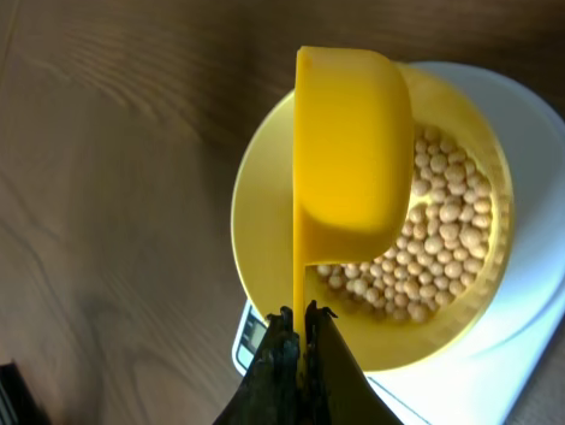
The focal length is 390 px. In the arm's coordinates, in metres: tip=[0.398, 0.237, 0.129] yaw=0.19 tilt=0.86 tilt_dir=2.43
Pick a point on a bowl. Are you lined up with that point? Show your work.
Bowl: pixel (387, 344)
Spot straight below the gripper: (406, 326)
Error right in the image ~ -0.004 m
Error up in the image ~ -0.006 m
Image right, in the arm's axes = (cos(yaw), sin(yaw)) = (cos(0.19), sin(0.19)) = (0.982, 0.189)
Image up, in the arm's axes = (-sin(yaw), cos(yaw)) = (-0.189, 0.982)
Move = error right * image right + error up * image up = -0.004 * (0.982, 0.189) + (-0.006) * (-0.189, 0.982) = (-0.003, -0.007) m
New position = tip + move = (0.398, 0.237) + (-0.003, -0.007) = (0.395, 0.230) m
Length of the move = sqrt((-0.003)**2 + (-0.007)**2) = 0.008 m
Lined up (within 0.02 m)? 0.008 < 0.02, so yes
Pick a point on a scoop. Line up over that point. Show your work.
Scoop: pixel (354, 130)
Spot straight below the gripper: (406, 326)
Error right in the image ~ 0.019 m, ignoring height (the point only appears left of the landing spot because of the viewpoint)
Error up in the image ~ 0.052 m
Image right, in the arm's axes = (cos(yaw), sin(yaw)) = (cos(0.19), sin(0.19)) = (0.982, 0.189)
Image up, in the arm's axes = (-sin(yaw), cos(yaw)) = (-0.189, 0.982)
Move = error right * image right + error up * image up = 0.019 * (0.982, 0.189) + 0.052 * (-0.189, 0.982) = (0.009, 0.055) m
New position = tip + move = (0.398, 0.237) + (0.009, 0.055) = (0.407, 0.292) m
Length of the move = sqrt(0.009**2 + 0.055**2) = 0.056 m
Already lined up (within 0.02 m)? 0.056 >= 0.02, so no
